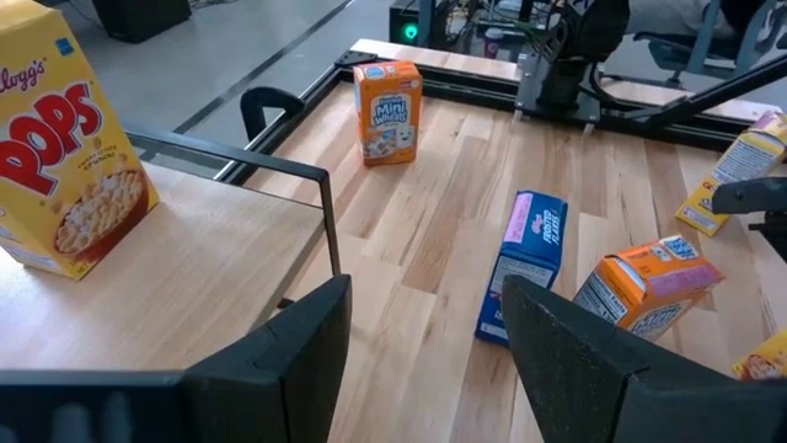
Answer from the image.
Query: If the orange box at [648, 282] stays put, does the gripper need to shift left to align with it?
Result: No.
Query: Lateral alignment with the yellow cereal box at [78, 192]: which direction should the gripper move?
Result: Left.
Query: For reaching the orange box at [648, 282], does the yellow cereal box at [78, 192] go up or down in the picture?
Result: Down.
